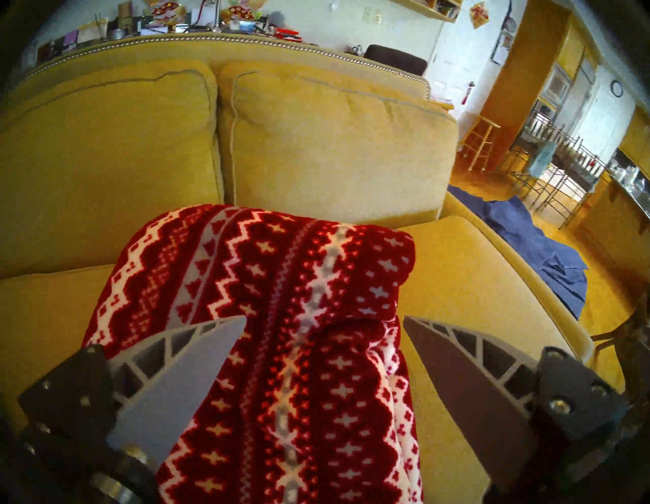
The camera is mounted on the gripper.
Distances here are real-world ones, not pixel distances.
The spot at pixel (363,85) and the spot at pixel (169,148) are 42 centimetres apart.
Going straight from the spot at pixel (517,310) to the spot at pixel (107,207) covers 72 centimetres.
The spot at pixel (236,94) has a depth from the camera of 40 centimetres.
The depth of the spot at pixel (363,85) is 52 centimetres.
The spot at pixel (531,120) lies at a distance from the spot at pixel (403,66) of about 232 centimetres.
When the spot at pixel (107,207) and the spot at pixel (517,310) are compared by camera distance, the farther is the spot at pixel (517,310).
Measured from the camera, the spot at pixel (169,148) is 36 centimetres away.
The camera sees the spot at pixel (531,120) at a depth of 241 centimetres.
